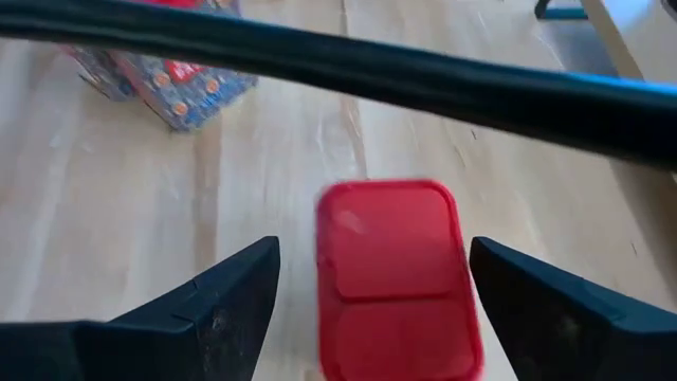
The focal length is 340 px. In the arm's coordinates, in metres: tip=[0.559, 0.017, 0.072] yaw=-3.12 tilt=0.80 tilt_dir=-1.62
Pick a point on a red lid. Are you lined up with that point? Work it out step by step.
Red lid: pixel (398, 319)
Where the gripper would land, going straight down: (375, 251)
Offset right in the picture: about 0.006 m
Offset up in the picture: about -0.021 m
Picture right, in the arm's axes = (cos(yaw), sin(yaw)) = (cos(-3.12), sin(-3.12)) = (-1.000, -0.022)
Picture up, in the arm's axes = (-sin(yaw), cos(yaw)) = (0.022, -1.000)
Move = offset right * picture right + offset up * picture up = 0.006 * (-1.000, -0.022) + (-0.021) * (0.022, -1.000) = (-0.006, 0.021) m
New position = tip + move = (0.559, 0.017) + (-0.006, 0.021) = (0.553, 0.038) m
Distance to move = sqrt((-0.006)^2 + 0.021^2) = 0.022 m
Lined up (within 0.02 m)? 0.022 >= 0.02, so no
